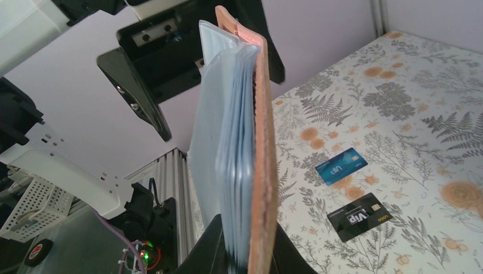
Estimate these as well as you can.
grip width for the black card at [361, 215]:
1.9 inches.
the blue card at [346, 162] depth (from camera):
18.6 inches.
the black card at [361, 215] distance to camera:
15.5 inches.
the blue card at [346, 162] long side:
3.3 inches.
